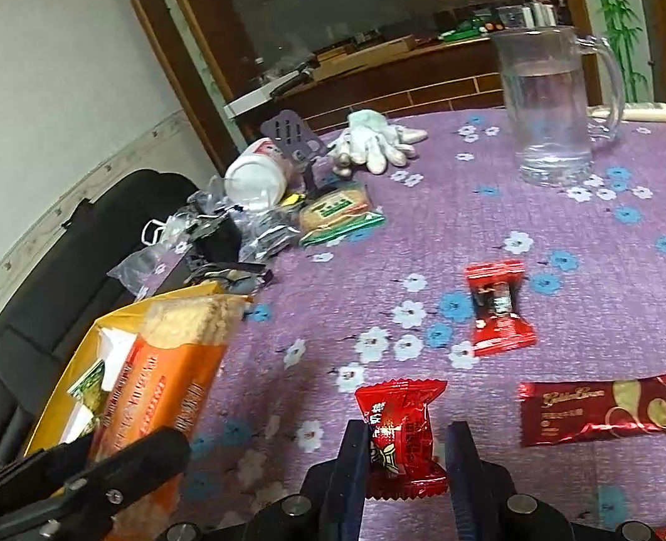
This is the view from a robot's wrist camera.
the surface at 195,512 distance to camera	19.4 cm
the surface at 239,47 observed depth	137.9 cm
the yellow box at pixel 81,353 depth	38.5 cm
